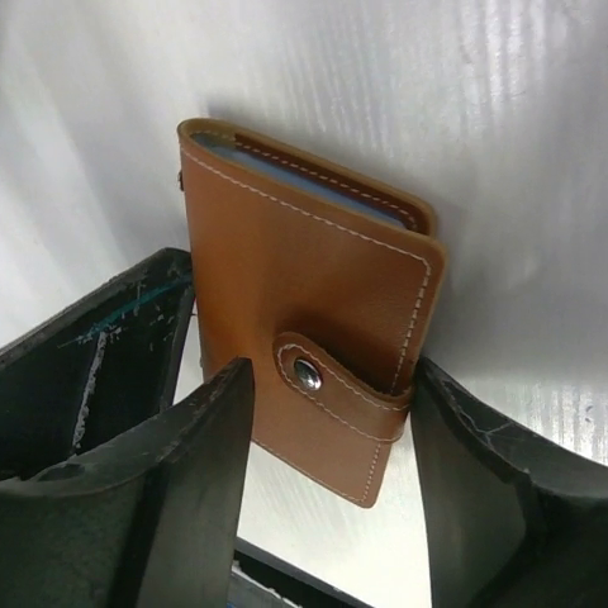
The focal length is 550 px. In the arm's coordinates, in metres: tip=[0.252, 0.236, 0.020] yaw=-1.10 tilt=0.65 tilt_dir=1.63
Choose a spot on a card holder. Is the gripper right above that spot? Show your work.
Card holder: pixel (309, 279)
Where the gripper would land: (329, 367)
Error right in the picture ~ -0.005 m
Error up in the picture ~ 0.027 m
Picture right, in the arm's axes = (cos(yaw), sin(yaw)) = (cos(-1.10), sin(-1.10)) = (0.454, -0.891)
Picture up, in the arm's axes = (-sin(yaw), cos(yaw)) = (0.891, 0.454)
Move = error right * picture right + error up * picture up = -0.005 * (0.454, -0.891) + 0.027 * (0.891, 0.454) = (0.022, 0.017) m
Target = tip + move = (0.252, 0.236) + (0.022, 0.017) = (0.274, 0.253) m
Distance to move = sqrt(0.022**2 + 0.017**2) = 0.028 m
Lined up (within 0.02 m)? 0.028 >= 0.02, so no
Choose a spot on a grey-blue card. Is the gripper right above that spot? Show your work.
Grey-blue card: pixel (317, 189)
Where the gripper would land: (329, 367)
Error right in the picture ~ -0.009 m
Error up in the picture ~ 0.046 m
Picture right, in the arm's axes = (cos(yaw), sin(yaw)) = (cos(-1.10), sin(-1.10)) = (0.454, -0.891)
Picture up, in the arm's axes = (-sin(yaw), cos(yaw)) = (0.891, 0.454)
Move = error right * picture right + error up * picture up = -0.009 * (0.454, -0.891) + 0.046 * (0.891, 0.454) = (0.037, 0.029) m
Target = tip + move = (0.252, 0.236) + (0.037, 0.029) = (0.289, 0.265) m
Distance to move = sqrt(0.037**2 + 0.029**2) = 0.047 m
Lined up (within 0.02 m)? 0.047 >= 0.02, so no
